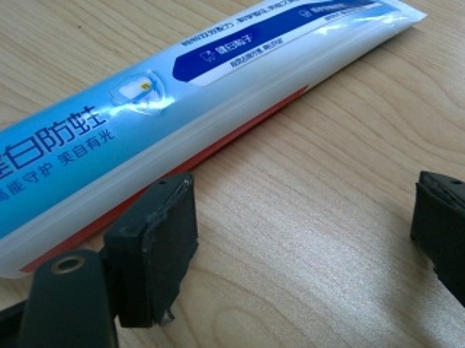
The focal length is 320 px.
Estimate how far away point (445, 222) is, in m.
0.074
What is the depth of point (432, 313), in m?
0.094
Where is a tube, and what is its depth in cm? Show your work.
Position in the image: (150, 109)
Edges: (149, 58), (207, 155)
Size in pixels = √((207 − 149)² + (155 − 58)²) = 113 px
Physical size ≈ 3.6 cm
Depth = focal length × physical size ÷ size in pixels = 320 × 3.6 ÷ 113 = 10.2 cm
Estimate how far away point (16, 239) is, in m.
0.077
